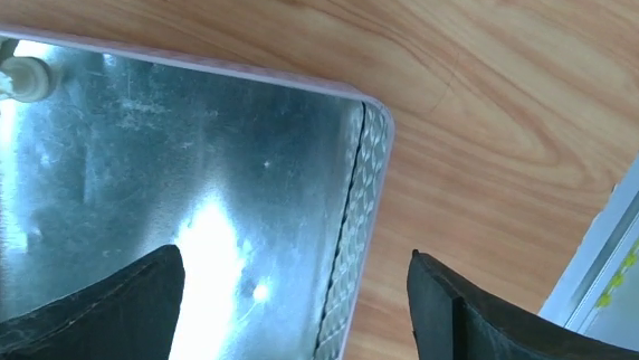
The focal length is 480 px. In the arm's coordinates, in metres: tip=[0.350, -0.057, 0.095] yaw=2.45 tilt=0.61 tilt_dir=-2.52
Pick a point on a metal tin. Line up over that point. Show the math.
Metal tin: at (217, 157)
Where the gripper would land: (272, 192)
Offset right in the picture ≈ -0.024 m
Offset up in the picture ≈ 0.018 m
Picture right, in the arm's axes = (cos(yaw), sin(yaw)) = (cos(2.45), sin(2.45)) = (-0.770, 0.638)
Picture up, in the arm's axes = (-sin(yaw), cos(yaw)) = (-0.638, -0.770)
Move = offset right × picture right + offset up × picture up = -0.024 × (-0.770, 0.638) + 0.018 × (-0.638, -0.770) = (0.007, -0.029) m
New position = tip + move = (0.350, -0.057) + (0.007, -0.029) = (0.357, -0.086) m
Distance to move = √(0.007² + (-0.029)²) = 0.030 m
Lined up to begin with (within 0.02 m)? 0.030 ≥ 0.02, so no
